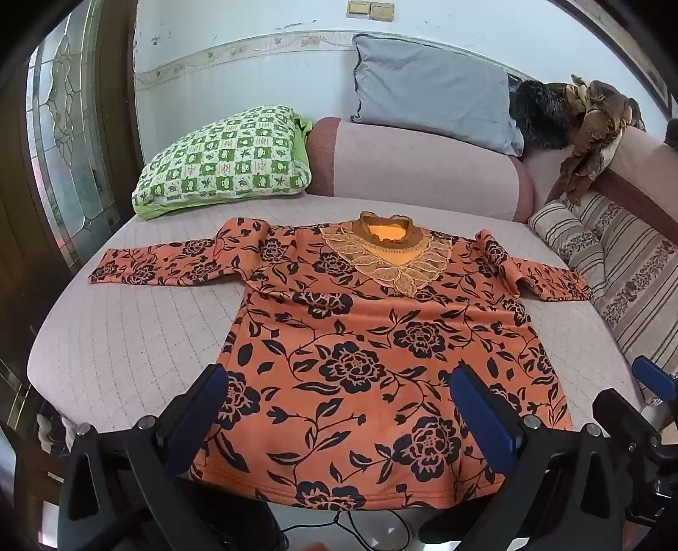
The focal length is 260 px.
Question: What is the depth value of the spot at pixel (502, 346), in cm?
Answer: About 33.8 cm.

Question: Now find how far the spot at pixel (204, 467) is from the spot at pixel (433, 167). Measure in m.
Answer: About 0.874 m.

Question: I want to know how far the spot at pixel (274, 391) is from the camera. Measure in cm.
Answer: About 27.1 cm.

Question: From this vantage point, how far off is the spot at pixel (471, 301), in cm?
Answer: About 41.5 cm.

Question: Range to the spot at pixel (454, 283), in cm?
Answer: About 45.1 cm.

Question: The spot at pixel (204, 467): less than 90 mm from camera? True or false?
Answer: False.

